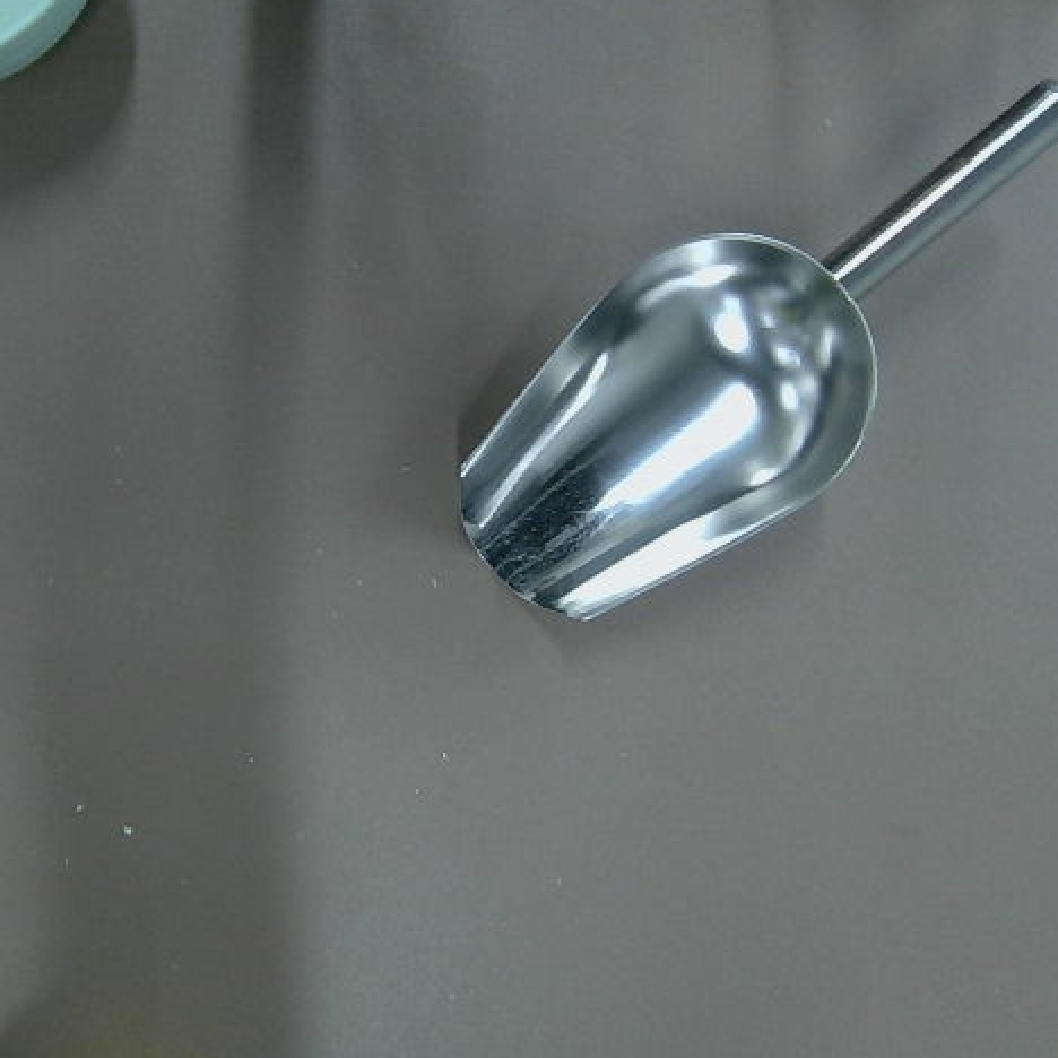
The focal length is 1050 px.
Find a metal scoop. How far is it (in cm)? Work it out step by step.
Pixel: (701, 403)
Edges: (725, 236), (852, 452)
Size in the image = √((852 - 725)² + (452 - 236)²) = 251 px
Actual size ≈ 8.4 cm
Distance = focal length · actual size / size in the image = 1050 · 8.4 / 251 = 35.1 cm
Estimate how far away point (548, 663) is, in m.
0.383
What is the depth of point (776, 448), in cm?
36.0
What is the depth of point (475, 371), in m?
0.387
